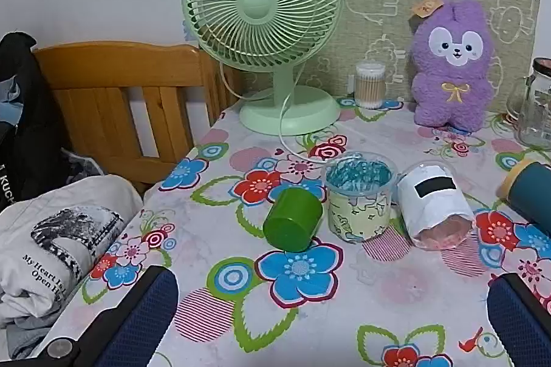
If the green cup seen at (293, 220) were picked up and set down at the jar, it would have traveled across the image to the right.
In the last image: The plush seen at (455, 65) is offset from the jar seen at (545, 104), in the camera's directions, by 14cm to the left, 6cm up and 5cm forward.
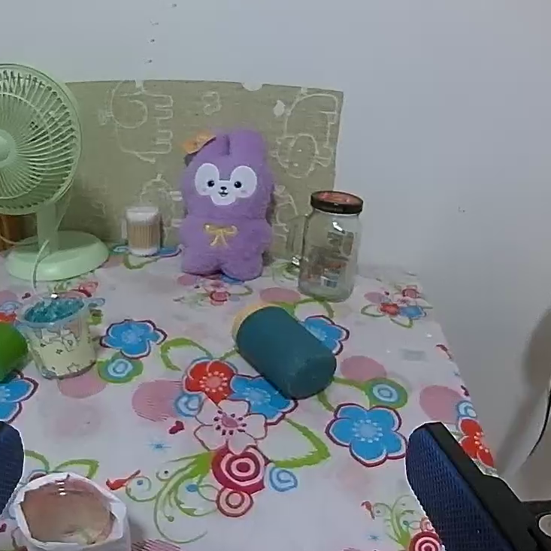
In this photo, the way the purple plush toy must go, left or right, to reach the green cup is left.
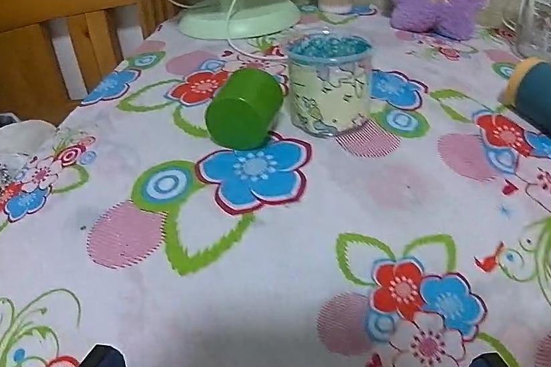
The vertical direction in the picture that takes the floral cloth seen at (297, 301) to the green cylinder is up.
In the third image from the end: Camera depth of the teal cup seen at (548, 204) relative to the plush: closer.
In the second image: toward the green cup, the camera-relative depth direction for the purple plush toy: closer
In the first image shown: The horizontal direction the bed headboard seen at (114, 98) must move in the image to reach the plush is right.
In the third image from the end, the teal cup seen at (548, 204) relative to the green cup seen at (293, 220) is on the right.
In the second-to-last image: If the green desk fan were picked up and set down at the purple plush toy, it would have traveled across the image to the right.
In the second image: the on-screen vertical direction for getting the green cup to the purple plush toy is up
